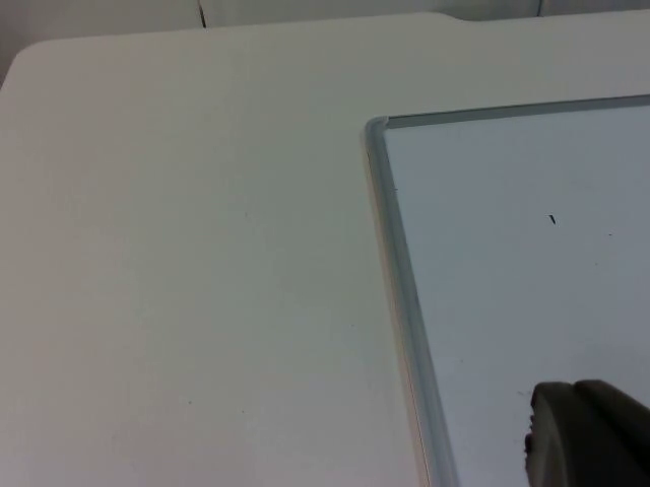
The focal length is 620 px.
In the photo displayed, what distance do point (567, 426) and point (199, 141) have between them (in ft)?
1.763

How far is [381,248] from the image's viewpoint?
50.2cm

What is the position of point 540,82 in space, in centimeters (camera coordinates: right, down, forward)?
(21.7, -17.6, 64.3)

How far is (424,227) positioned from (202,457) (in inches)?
9.79

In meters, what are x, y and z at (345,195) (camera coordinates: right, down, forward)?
(0.015, -0.052, 0.543)

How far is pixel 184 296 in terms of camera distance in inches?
18.66

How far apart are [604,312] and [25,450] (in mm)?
403

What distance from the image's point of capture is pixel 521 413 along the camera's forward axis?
0.405m

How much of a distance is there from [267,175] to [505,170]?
0.695 feet

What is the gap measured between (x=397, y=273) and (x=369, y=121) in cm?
19.1

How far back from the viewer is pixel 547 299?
0.463 metres

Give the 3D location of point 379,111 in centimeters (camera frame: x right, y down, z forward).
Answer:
(5.0, -14.3, 61.9)

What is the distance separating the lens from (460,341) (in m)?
0.442

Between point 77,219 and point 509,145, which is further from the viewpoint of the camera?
point 509,145

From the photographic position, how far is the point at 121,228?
0.521 metres

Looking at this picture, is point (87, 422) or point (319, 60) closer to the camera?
point (87, 422)

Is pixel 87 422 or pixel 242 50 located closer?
pixel 87 422

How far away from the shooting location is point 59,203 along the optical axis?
1.769 feet

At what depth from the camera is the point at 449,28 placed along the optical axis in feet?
2.358

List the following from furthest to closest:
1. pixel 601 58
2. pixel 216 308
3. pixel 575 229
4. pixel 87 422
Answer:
1. pixel 601 58
2. pixel 575 229
3. pixel 216 308
4. pixel 87 422

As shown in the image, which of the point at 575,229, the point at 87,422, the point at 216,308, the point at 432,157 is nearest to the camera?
the point at 87,422

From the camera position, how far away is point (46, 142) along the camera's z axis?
23.29 inches

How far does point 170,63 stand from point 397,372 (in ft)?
1.447
